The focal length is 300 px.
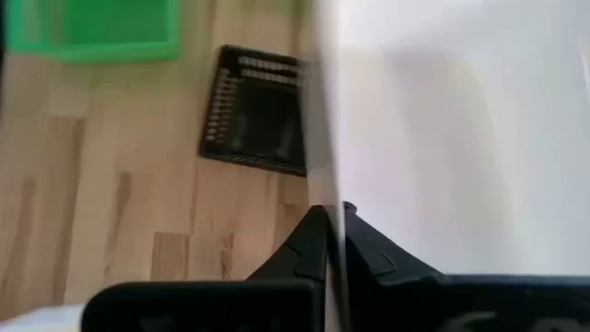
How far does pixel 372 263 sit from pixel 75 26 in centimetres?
42.3

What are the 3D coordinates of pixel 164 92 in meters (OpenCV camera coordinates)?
(-0.155, -0.085, 0.339)

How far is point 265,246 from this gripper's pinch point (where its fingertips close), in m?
0.24

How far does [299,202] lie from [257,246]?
0.07 m

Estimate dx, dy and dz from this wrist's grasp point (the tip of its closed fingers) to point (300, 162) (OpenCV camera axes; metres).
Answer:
(-0.011, -0.023, 0.233)

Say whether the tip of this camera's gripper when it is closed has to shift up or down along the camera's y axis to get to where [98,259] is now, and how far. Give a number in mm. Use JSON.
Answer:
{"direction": "down", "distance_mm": 83}

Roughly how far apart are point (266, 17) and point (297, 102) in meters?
0.11

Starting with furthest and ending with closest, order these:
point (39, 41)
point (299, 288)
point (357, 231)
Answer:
point (39, 41)
point (357, 231)
point (299, 288)

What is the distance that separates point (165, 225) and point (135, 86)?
0.529 feet

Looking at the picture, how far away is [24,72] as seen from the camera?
1.089 ft

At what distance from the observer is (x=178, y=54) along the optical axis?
0.34 meters

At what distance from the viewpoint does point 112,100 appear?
335 mm

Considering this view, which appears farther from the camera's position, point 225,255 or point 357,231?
point 225,255

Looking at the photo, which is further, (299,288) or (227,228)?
(227,228)

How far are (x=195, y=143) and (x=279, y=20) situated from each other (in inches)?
6.83

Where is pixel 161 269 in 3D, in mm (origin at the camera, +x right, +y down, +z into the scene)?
(-153, 113, 328)

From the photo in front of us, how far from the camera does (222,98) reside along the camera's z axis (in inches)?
12.41

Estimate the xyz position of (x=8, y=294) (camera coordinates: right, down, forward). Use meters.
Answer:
(-0.313, 0.137, 0.319)

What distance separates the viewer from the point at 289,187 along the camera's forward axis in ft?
1.12

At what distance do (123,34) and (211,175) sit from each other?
0.19 m

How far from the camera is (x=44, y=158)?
32.8cm

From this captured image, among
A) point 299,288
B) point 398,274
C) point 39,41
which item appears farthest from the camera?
point 39,41

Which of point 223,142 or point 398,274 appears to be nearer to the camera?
point 398,274

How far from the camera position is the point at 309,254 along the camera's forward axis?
6.8 centimetres

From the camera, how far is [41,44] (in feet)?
1.00

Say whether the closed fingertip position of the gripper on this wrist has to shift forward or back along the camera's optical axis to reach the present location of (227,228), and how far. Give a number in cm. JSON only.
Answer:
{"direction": "forward", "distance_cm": 22.6}

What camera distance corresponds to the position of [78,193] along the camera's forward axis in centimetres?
32.8
